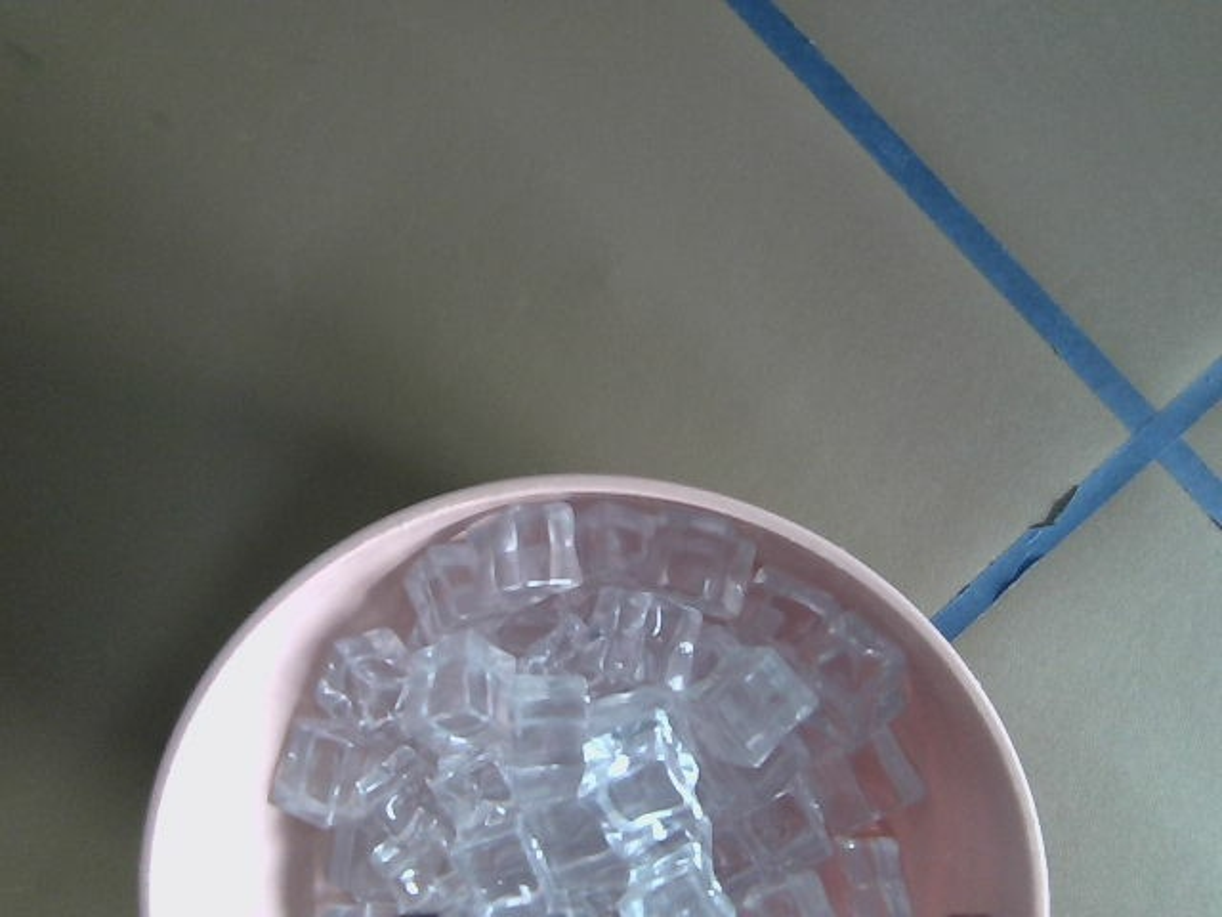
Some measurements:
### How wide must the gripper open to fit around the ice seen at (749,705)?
Around 3.0 cm, I'd say.

